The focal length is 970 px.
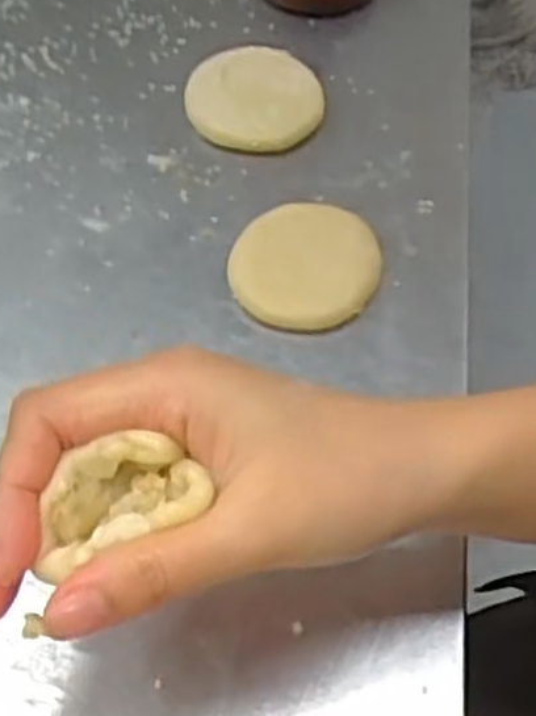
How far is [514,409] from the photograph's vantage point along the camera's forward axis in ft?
0.943

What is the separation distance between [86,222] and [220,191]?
62mm

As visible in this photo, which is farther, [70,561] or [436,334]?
[436,334]

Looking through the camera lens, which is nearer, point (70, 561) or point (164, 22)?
point (70, 561)

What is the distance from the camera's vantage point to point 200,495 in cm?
25.3

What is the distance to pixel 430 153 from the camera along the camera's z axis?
0.467 metres

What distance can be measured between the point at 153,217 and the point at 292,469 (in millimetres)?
217

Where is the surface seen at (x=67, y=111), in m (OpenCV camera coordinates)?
(-0.097, -0.120, 0.479)

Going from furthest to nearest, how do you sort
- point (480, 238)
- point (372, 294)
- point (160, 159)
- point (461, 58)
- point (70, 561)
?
point (480, 238) → point (461, 58) → point (160, 159) → point (372, 294) → point (70, 561)

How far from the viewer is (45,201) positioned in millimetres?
444

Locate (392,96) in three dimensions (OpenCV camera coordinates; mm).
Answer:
(62, -130, 486)

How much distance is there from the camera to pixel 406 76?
1.627 ft

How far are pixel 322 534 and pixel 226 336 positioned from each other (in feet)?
0.547

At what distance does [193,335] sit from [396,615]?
0.143 meters

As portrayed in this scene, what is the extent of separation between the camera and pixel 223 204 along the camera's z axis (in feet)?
1.467

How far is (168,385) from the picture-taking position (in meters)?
0.259

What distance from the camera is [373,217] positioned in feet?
1.460

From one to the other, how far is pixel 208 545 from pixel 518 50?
5.203 feet

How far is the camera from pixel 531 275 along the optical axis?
1492 millimetres

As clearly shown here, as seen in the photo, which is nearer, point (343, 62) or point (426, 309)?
point (426, 309)

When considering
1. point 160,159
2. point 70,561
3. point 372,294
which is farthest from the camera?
point 160,159

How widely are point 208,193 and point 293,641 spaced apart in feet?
0.692

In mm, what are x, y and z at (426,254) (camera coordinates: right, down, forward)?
(71, -47, 438)
